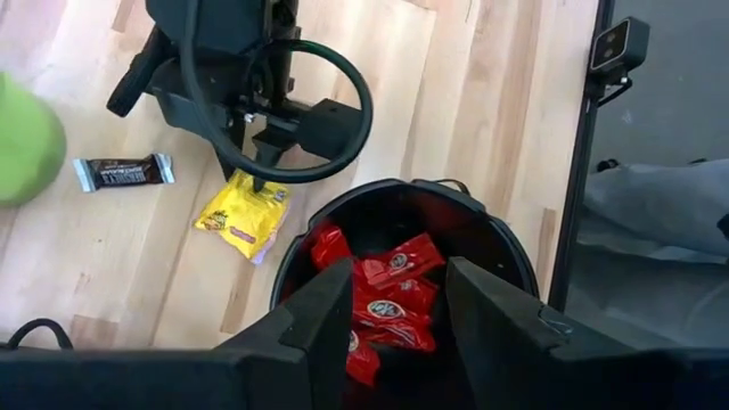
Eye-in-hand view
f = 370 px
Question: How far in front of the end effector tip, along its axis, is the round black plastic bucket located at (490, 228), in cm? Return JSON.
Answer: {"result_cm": 14.3}

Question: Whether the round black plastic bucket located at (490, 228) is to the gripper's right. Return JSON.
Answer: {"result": true}

